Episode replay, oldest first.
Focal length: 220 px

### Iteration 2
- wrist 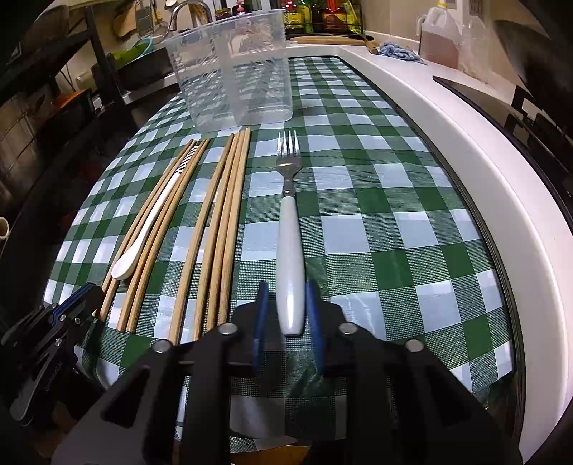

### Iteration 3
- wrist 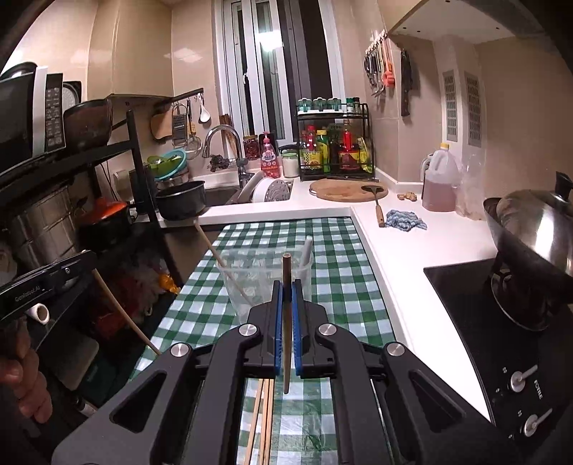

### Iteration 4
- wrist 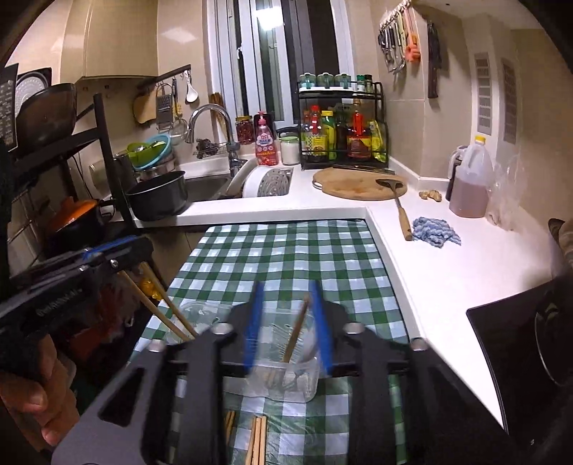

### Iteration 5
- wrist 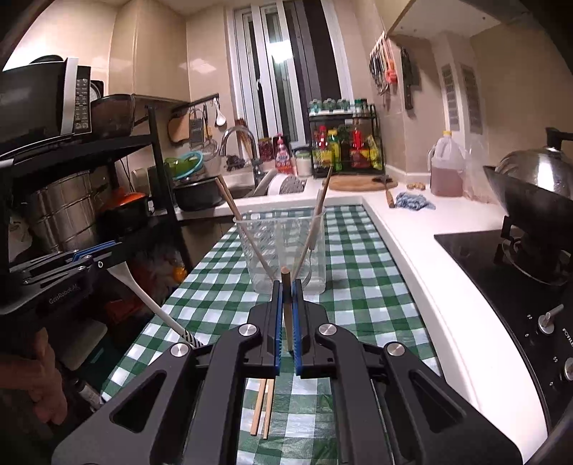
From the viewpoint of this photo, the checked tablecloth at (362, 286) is 39.4 cm away.
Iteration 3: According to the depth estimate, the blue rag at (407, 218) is 58.0 cm from the camera.
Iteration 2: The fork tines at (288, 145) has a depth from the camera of 22.4 cm.
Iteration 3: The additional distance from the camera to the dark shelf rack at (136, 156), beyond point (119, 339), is 10.9 cm.
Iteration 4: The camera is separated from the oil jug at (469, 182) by 45.0 cm.
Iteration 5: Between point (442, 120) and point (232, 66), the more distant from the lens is point (232, 66).
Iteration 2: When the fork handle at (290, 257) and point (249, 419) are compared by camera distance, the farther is the fork handle at (290, 257).
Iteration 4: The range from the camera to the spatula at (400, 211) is 51.4 cm.
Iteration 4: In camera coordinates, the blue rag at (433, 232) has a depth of 41.6 cm.
